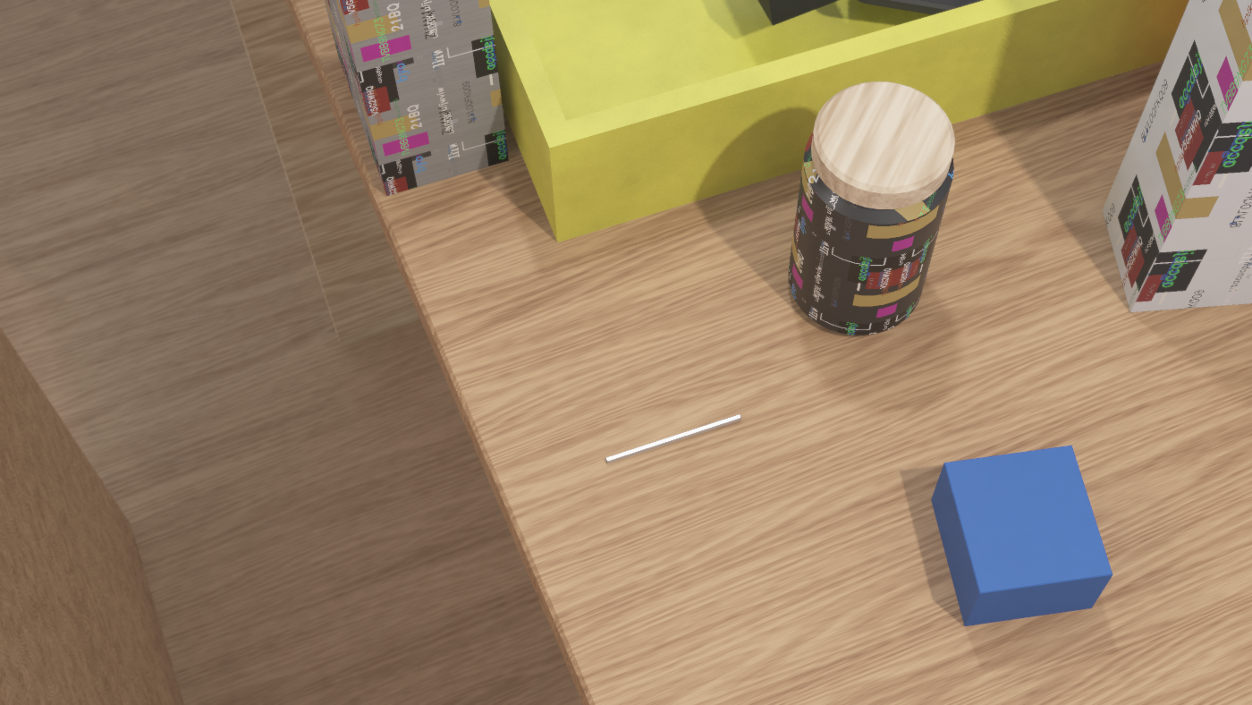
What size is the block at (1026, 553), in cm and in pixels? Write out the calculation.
Actual size ≈ 6.9 cm
Endpoints: (1000, 454), (1042, 614)
Apparent size = sqrt((1042 - 1000)^2 + (614 - 454)^2) = 165 px
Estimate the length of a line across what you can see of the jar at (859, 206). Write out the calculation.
Actual size ≈ 6.1 cm
Endpoints: (799, 196), (941, 220)
Apparent size = sqrt((941 - 799)^2 + (220 - 196)^2) = 144 px
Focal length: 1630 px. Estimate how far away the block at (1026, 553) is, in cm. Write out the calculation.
Distance = focal length * actual size / apparent size = 1630 * 6.9 / 165 = 68.2 cm
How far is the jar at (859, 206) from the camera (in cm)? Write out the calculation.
Distance = focal length * actual size / apparent size = 1630 * 6.1 / 144 = 69.0 cm
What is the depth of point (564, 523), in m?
0.718
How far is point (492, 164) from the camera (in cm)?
81.4
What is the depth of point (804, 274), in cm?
74.1
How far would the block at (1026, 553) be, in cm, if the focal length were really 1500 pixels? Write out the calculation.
Distance = focal length * actual size / apparent size = 1500 * 6.9 / 165 = 62.7 cm
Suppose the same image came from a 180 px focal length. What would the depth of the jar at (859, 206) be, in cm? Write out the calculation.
Distance = focal length * actual size / apparent size = 180 * 6.1 / 144 = 7.6 cm
